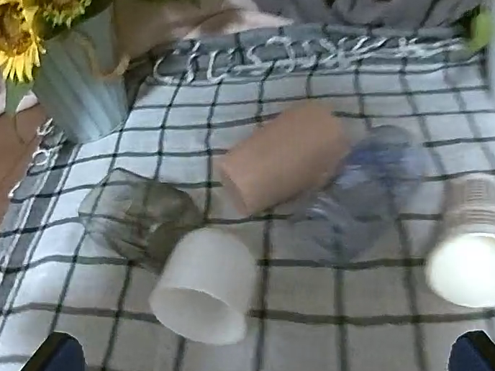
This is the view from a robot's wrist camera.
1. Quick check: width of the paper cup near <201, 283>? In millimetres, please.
Roughly 65 mm.
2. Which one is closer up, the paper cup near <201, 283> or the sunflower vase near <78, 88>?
The paper cup.
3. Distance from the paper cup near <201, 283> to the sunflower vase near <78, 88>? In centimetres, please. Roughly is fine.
Roughly 33 cm.
